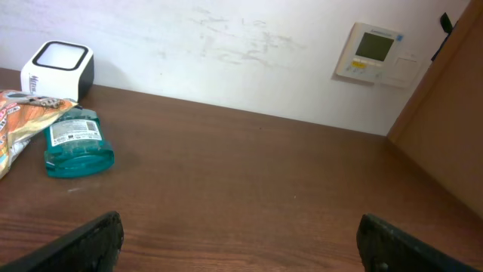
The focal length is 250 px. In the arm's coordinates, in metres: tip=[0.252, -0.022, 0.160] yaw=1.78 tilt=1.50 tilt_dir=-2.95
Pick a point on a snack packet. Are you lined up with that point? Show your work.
Snack packet: pixel (31, 112)
Where the gripper would land if lowered vertically: below the picture
Error right in the picture ≈ -0.255 m
Error up in the picture ≈ 0.222 m
Picture right, in the arm's axes = (cos(yaw), sin(yaw)) = (cos(1.78), sin(1.78)) = (-0.208, 0.978)
Picture up, in the arm's axes = (-sin(yaw), cos(yaw)) = (-0.978, -0.208)
Move = error right × picture right + error up × picture up = -0.255 × (-0.208, 0.978) + 0.222 × (-0.978, -0.208) = (-0.164, -0.296) m
New position = tip + move = (0.252, -0.022) + (-0.164, -0.296) = (0.088, -0.318) m
Distance to move = √((-0.164)² + (-0.296)²) = 0.338 m
Lined up (within 0.02 m)? 0.338 ≥ 0.02, so no
